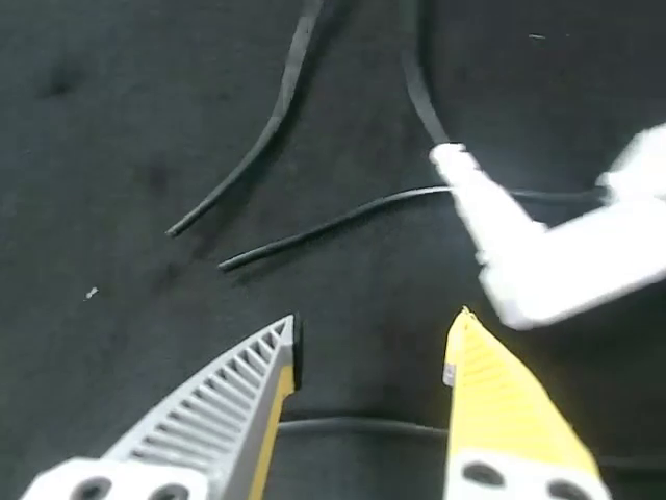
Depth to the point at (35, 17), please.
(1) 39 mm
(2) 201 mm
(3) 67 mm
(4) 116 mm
(2) 201 mm

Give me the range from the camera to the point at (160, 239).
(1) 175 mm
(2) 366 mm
(1) 175 mm

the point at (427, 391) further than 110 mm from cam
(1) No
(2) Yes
(2) Yes

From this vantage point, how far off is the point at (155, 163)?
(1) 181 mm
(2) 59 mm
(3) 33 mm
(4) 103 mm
(1) 181 mm

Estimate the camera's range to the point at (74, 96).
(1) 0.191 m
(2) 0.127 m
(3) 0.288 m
(1) 0.191 m

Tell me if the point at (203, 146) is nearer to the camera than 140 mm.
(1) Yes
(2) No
(2) No

